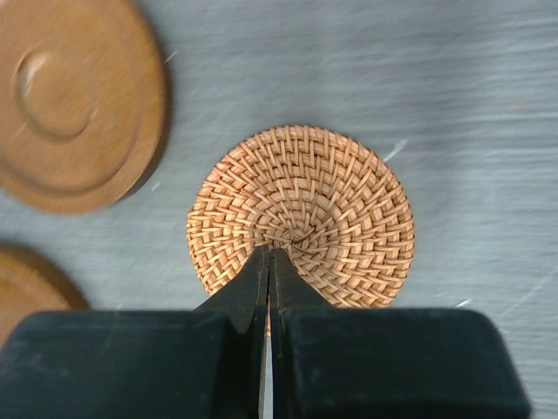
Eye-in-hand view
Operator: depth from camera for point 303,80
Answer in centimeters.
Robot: 13.8 centimeters
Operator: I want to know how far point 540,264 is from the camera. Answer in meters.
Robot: 0.138 meters
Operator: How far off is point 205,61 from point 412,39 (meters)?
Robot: 0.083 meters
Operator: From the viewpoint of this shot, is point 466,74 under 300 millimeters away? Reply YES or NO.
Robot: YES
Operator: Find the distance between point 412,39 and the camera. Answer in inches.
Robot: 5.0 inches
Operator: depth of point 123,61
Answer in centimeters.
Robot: 14.0 centimeters
